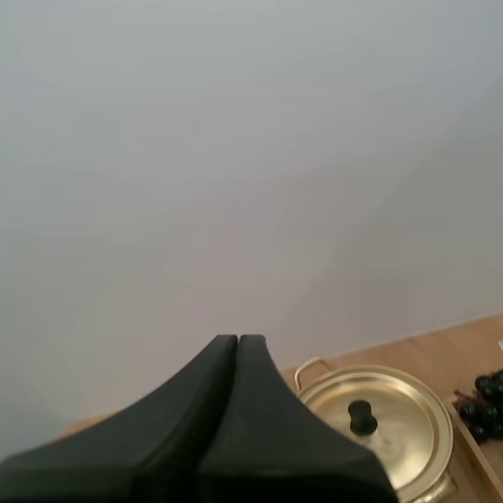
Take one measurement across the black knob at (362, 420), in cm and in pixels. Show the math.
Actual size: about 3.2 cm
Edges: (360, 400), (364, 434)
Size in the image = sqrt((364 - 360)^2 + (434 - 400)^2) = 34 px
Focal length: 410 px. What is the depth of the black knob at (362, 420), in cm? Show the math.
Depth = focal length * actual size / size in the image = 410 * 3.2 / 34 = 38.6 cm
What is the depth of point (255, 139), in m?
0.476
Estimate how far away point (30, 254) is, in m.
0.500
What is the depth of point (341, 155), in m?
0.497
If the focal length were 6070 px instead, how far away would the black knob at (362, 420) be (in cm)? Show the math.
Depth = focal length * actual size / size in the image = 6070 * 3.2 / 34 = 571.3 cm
